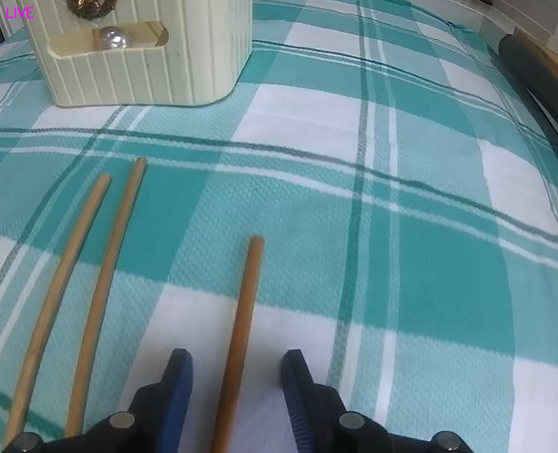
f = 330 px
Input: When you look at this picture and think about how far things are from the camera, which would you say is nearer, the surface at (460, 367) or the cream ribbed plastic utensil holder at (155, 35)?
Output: The surface at (460, 367), by the look of it.
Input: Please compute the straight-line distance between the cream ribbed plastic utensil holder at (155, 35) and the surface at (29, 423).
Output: Best guess: 21.4cm.
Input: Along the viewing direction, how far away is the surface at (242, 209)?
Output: It's 15.9cm away.
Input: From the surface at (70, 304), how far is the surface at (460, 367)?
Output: I get 17.7cm.
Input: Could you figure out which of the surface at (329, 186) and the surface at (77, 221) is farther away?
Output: The surface at (329, 186) is more distant.
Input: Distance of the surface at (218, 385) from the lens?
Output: Close to 11.0cm.
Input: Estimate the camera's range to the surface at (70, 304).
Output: Around 12.0cm.
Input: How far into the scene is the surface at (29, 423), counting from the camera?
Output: I'd say 8.6cm.
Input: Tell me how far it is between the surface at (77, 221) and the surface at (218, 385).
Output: 10.8cm
